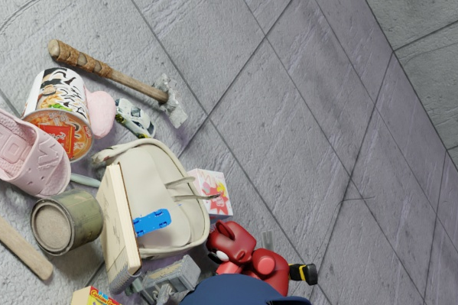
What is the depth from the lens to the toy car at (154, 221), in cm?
120.9
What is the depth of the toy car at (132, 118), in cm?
135.3
